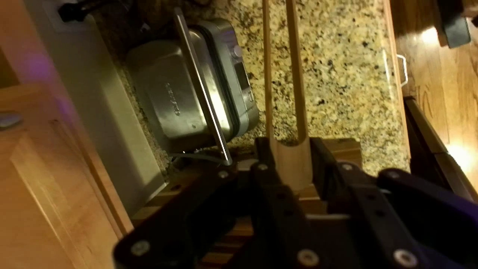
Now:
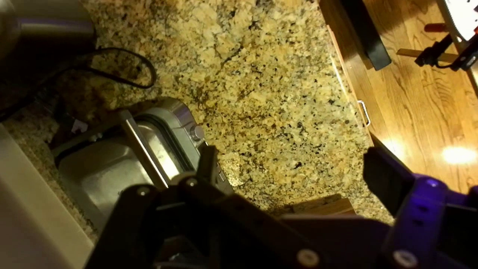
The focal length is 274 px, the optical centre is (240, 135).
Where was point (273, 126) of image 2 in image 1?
[305, 60]
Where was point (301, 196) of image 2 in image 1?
[317, 133]
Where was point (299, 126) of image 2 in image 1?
[329, 64]
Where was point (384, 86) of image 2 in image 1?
[456, 68]
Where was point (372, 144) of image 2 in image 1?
[399, 96]
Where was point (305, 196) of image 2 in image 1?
[321, 133]
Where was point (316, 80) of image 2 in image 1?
[354, 20]
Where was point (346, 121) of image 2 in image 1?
[376, 66]
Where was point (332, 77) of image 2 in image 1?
[370, 18]
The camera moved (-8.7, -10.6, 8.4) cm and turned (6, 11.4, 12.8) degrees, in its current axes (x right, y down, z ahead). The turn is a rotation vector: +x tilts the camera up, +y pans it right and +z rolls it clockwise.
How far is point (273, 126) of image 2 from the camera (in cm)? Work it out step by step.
Same point in image 1: (305, 60)
Lens distortion: small
Without the rotation = (305, 60) rotated by (-6, -11.4, -12.8) degrees = (235, 85)
Disparity in y = 85 - 126 = -41 px
Pixels from centre = 85 - 135 = -50 px
Depth = (focal length * move down - pixels from centre * move ahead) / disparity = (274 * (-10.6) - (-50) * 8.4) / (-41) = (-2904.4 - (-420)) / (-41) = -2484.4 / (-41) = 60.6 cm
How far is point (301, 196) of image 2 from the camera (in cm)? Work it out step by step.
Same point in image 1: (317, 133)
Lens distortion: small
Without the rotation = (317, 133) rotated by (-6, -11.4, -12.8) degrees = (262, 151)
Disparity in y = 151 - 196 = -45 px
Pixels from centre = 151 - 135 = 16 px
Depth = (focal length * move down - pixels from centre * move ahead) / disparity = (274 * (-10.6) - 16 * 8.4) / (-45) = (-2904.4 - 134.4) / (-45) = -3038.8 / (-45) = 67.5 cm
